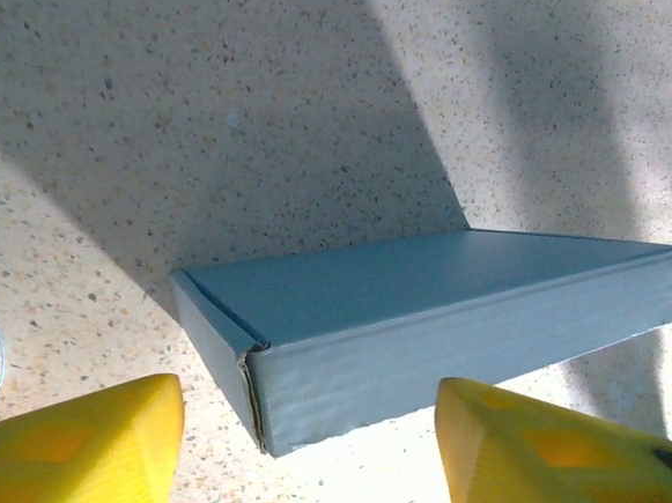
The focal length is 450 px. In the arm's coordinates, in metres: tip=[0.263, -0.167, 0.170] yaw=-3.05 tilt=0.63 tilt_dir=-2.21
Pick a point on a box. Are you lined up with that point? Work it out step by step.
Box: at (329, 342)
Spot straight below the gripper: (265, 366)
Gap right in the image ≈ 0.018 m
Gap up in the image ≈ 0.004 m
Image right, in the arm's axes = (cos(yaw), sin(yaw)) = (cos(-3.05), sin(-3.05)) = (-0.996, -0.091)
Image up, in the arm's axes = (-sin(yaw), cos(yaw)) = (0.091, -0.996)
Move = gap right × image right + gap up × image up = 0.018 × (-0.996, -0.091) + 0.004 × (0.091, -0.996) = (-0.018, -0.006) m
New position = tip + move = (0.263, -0.167) + (-0.018, -0.006) = (0.245, -0.173) m
Distance to move = √((-0.018)² + (-0.006)²) = 0.019 m
Lined up (within 0.02 m)? 0.019 < 0.02, so yes
